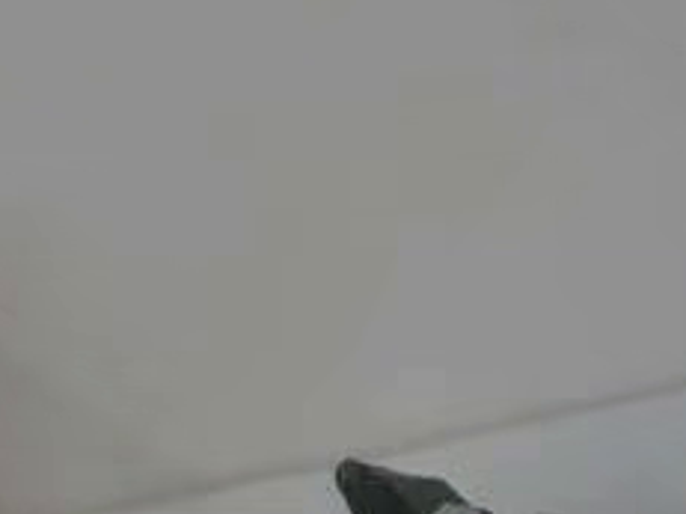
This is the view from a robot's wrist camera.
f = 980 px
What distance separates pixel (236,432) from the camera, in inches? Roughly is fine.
Along the camera's viewing axis, pixel (236,432) is 28 in out.
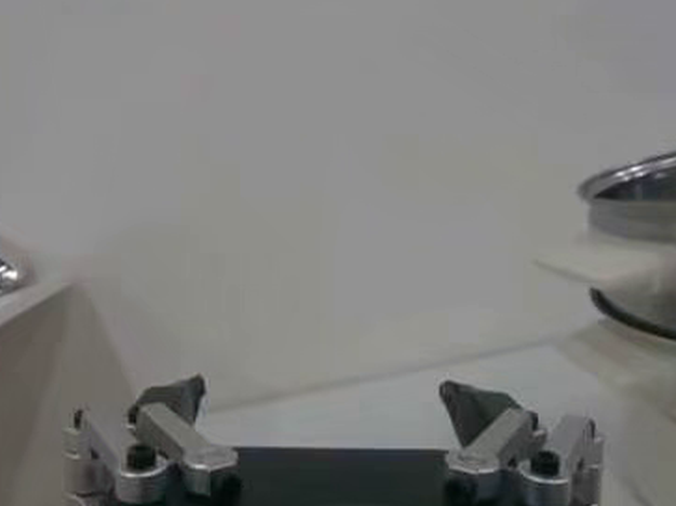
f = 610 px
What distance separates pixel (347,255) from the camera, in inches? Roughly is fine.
Along the camera's viewing axis, pixel (347,255) is 28 in out.
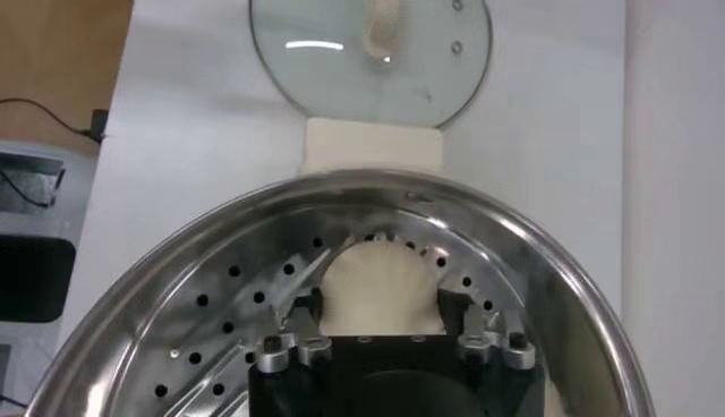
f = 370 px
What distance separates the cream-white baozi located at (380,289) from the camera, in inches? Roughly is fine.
Along the camera's viewing axis, the cream-white baozi located at (380,289) is 9 in out.
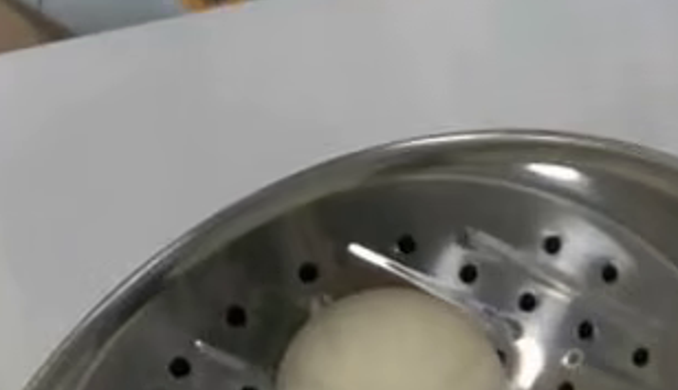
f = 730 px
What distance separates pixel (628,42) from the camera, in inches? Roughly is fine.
Along the camera's viewing axis, pixel (628,42) is 17 in out.
